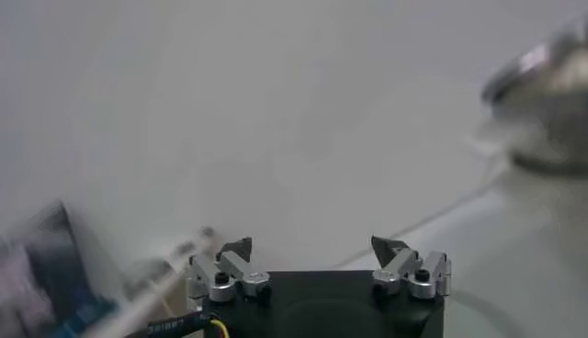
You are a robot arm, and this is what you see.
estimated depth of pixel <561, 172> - 250 millimetres
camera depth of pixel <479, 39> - 534 millimetres
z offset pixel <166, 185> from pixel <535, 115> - 430 millimetres
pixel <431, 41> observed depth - 545 millimetres
